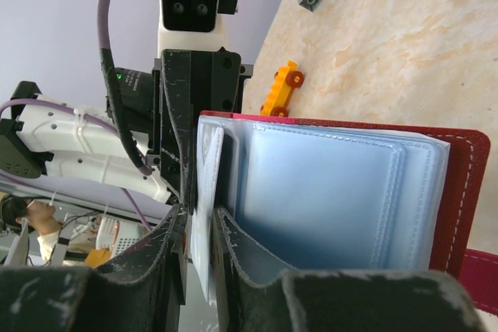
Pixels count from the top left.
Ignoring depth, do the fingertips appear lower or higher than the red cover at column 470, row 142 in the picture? lower
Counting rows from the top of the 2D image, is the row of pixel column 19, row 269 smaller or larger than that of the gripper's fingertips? larger
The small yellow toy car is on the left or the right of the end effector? right
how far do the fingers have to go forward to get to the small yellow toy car 14.0 in
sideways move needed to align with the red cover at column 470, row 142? 3.5 in to the right
